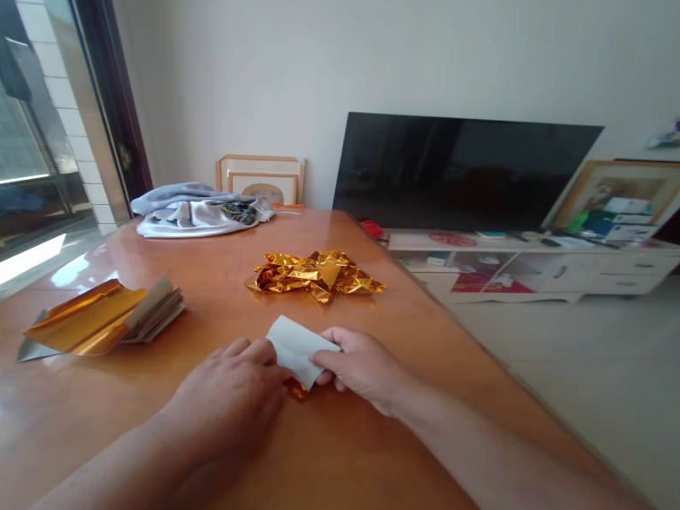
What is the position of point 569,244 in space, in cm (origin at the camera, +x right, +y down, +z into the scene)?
(131.9, -9.3, 190.5)

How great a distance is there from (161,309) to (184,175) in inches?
56.97

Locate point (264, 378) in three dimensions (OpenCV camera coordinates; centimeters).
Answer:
(-7.4, 15.8, 26.5)

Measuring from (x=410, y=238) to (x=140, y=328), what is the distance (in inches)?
59.57

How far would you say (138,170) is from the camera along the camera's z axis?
1.132m

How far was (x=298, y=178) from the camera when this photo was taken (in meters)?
1.535

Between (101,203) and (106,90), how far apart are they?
675 mm

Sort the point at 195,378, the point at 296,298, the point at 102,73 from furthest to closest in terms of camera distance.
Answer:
the point at 102,73
the point at 296,298
the point at 195,378

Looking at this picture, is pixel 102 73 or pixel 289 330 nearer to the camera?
pixel 289 330

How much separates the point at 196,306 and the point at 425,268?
145.9 centimetres

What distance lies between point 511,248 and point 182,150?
1.938 metres

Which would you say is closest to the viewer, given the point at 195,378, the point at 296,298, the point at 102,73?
the point at 195,378

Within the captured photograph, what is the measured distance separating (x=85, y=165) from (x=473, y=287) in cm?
230.5

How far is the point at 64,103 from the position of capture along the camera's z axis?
910mm

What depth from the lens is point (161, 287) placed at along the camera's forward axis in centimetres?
37.6

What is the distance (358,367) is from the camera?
0.981 feet

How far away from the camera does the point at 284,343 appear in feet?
1.220

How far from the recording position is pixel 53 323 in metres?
0.321

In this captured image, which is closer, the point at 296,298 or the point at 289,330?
the point at 289,330

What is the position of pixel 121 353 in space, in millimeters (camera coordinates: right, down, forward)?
(-303, 184, 347)

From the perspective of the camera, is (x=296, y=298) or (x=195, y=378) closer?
(x=195, y=378)

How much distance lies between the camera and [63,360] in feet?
1.067

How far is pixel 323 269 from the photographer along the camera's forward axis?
546 millimetres
